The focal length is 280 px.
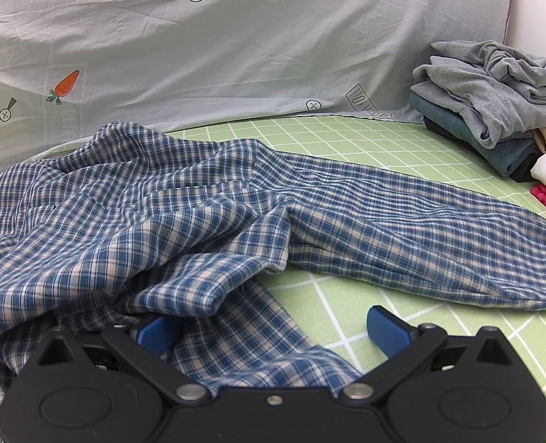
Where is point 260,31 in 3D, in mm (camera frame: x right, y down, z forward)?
(-21, -327, 411)

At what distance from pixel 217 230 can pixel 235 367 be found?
0.08 meters

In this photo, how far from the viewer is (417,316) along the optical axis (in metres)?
0.15

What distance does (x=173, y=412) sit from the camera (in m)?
0.05

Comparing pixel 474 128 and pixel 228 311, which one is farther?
pixel 474 128

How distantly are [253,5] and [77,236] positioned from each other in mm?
438

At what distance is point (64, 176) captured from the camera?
240 mm

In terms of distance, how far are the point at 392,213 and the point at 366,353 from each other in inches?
5.34

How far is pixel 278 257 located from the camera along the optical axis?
150 millimetres

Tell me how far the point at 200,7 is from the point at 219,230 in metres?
0.41

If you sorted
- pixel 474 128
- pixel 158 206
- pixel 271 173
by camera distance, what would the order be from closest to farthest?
pixel 158 206 → pixel 271 173 → pixel 474 128

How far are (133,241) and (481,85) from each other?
0.44 metres

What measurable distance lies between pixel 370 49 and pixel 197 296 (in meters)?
0.52

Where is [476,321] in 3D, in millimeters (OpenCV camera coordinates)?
(128, 61, 137)

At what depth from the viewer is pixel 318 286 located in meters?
0.17

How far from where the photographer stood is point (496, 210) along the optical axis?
0.721 feet

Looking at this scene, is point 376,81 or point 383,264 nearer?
point 383,264

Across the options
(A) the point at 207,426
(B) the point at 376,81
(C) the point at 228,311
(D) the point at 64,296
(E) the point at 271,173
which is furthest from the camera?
(B) the point at 376,81

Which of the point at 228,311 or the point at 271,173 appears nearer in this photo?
the point at 228,311

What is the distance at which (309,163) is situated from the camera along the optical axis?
0.30m

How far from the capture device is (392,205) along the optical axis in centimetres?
24.0

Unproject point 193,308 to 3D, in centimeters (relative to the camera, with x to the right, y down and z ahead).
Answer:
(-3.1, 3.4, 10.5)

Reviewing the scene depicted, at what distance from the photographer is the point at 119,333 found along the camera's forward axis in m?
0.08
